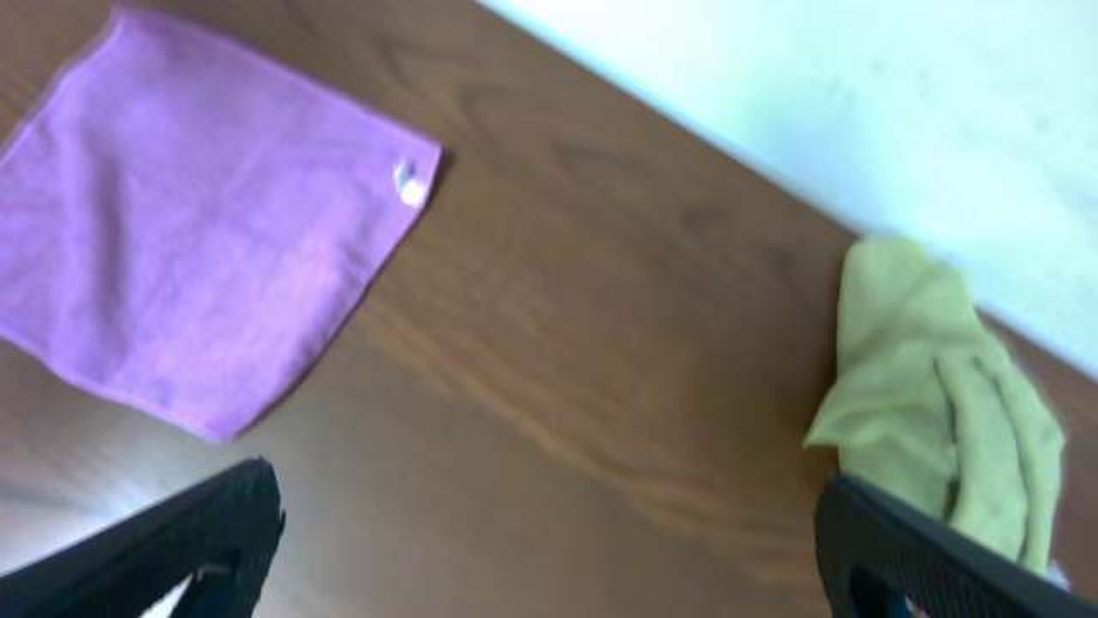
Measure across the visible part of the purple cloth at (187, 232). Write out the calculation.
Physical span: about 30.1 cm
Edges: (106, 397), (271, 63)
Apparent span = sqrt((271 - 106)^2 + (397 - 63)^2) = 373 px
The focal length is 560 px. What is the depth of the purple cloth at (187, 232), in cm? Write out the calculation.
Depth = focal length * physical span / apparent span = 560 * 30.1 / 373 = 45.2 cm
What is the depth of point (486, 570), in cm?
40.4
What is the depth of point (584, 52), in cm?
55.5
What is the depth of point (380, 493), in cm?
40.6
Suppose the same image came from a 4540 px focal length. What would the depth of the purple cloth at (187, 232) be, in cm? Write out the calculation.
Depth = focal length * physical span / apparent span = 4540 * 30.1 / 373 = 366.4 cm
